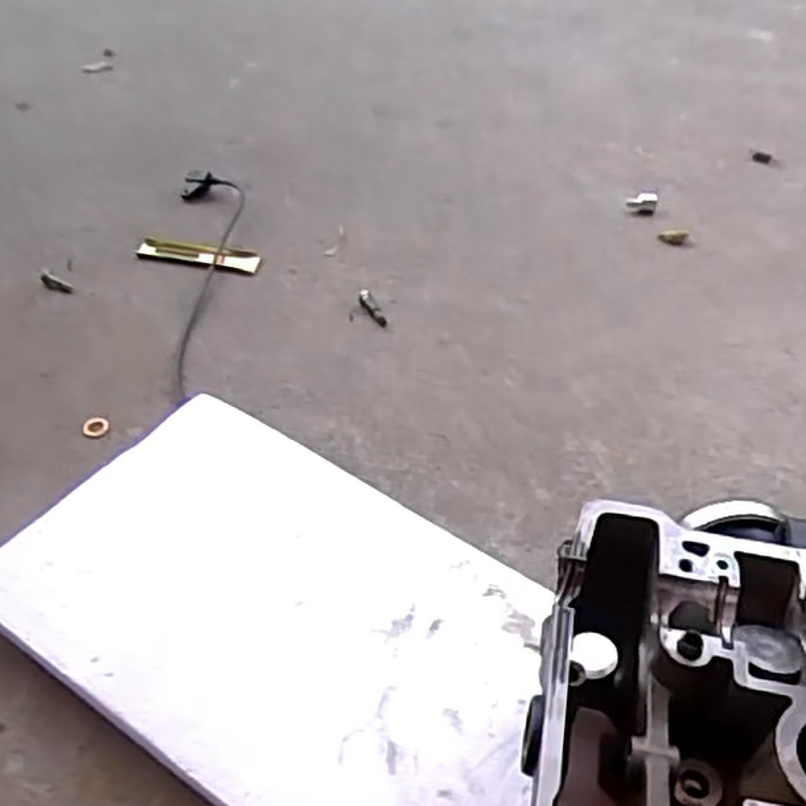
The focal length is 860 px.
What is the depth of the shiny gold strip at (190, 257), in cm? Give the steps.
Endpoints: (138, 245), (260, 265)
True size ≈ 9.4 cm
Size in the image = sqrt((260 - 138)^2 + (265 - 245)^2) = 124 px
Depth = focal length * true size / size in the image = 860 * 9.4 / 124 = 65.2 cm
